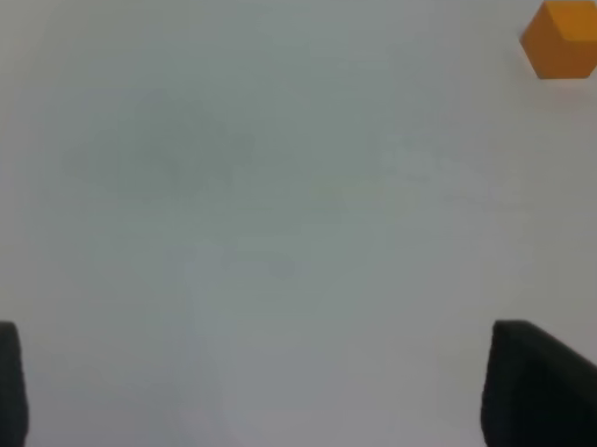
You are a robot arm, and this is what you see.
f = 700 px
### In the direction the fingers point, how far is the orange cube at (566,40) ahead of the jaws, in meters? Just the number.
0.366

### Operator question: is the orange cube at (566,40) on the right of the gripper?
yes

